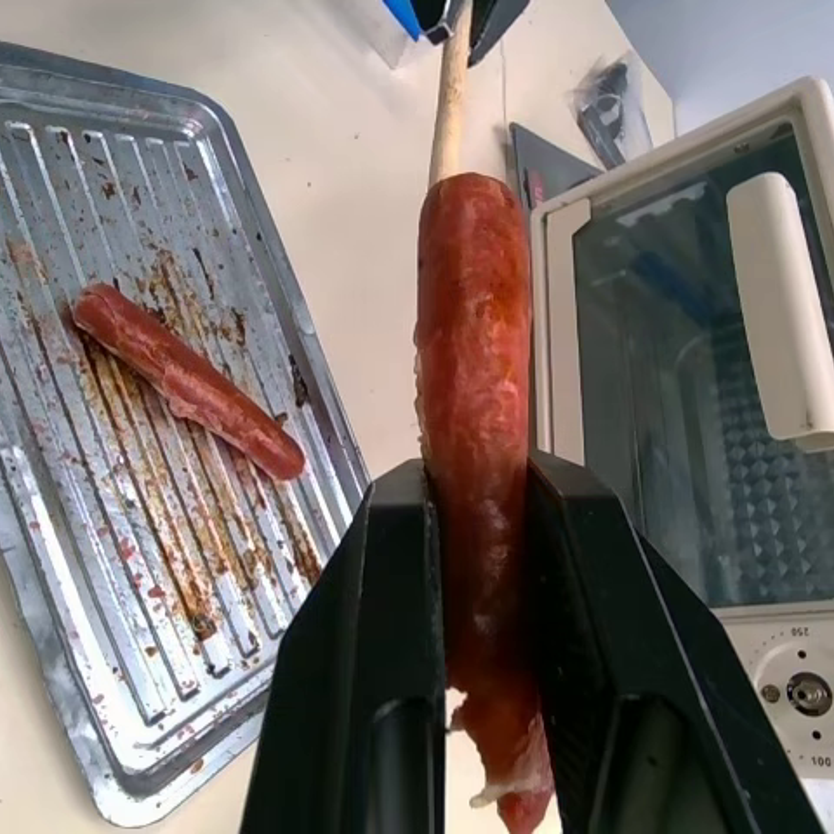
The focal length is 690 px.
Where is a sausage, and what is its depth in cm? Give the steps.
Location: (469, 346)
Edges: (466, 174), (493, 799)
Apparent size = √((493 − 466)² + (799 − 174)²) = 626 px
True size ≈ 8.2 cm
Distance from the camera = focal length × true size ÷ apparent size = 690 × 8.2 ÷ 626 = 9.0 cm
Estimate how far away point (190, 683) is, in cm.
21.7
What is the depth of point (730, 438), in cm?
31.7
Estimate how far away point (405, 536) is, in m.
0.072
